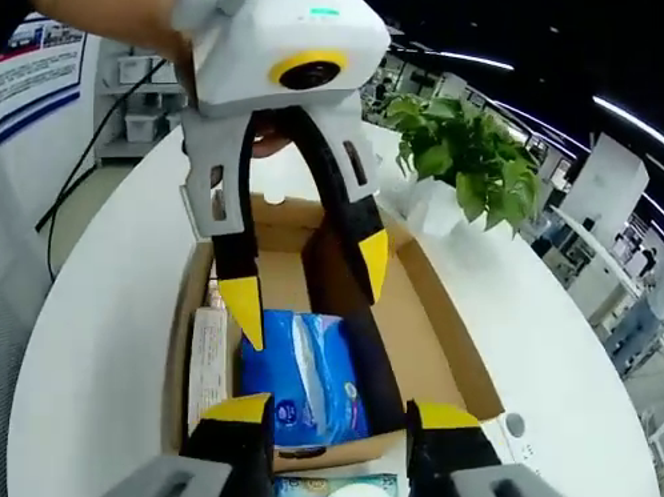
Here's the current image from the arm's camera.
**Question:** Depth-wise, the open cardboard shoe box @ x=434, y=343 or the blue soft pack @ x=302, y=376: which comes first?
A) the blue soft pack
B) the open cardboard shoe box
**Answer:** A

**Question:** Please estimate how far the blue soft pack @ x=302, y=376 lies from the surface at x=451, y=49.
A) 2427 cm
B) 1248 cm
C) 641 cm
**Answer:** C

**Question:** Camera distance of the potted plant @ x=468, y=163?
A) 46 cm
B) 72 cm
**Answer:** A

**Question:** Depth to the surface at x=270, y=172, please.
A) 258 cm
B) 61 cm
C) 532 cm
D) 125 cm
**Answer:** B

**Question:** If you measured from the camera, would the surface at x=451, y=49 or the surface at x=358, y=37 be closer?
A) the surface at x=358, y=37
B) the surface at x=451, y=49
**Answer:** A

**Question:** Depth estimate for the surface at x=436, y=375, please.
A) 28 cm
B) 43 cm
C) 64 cm
**Answer:** A

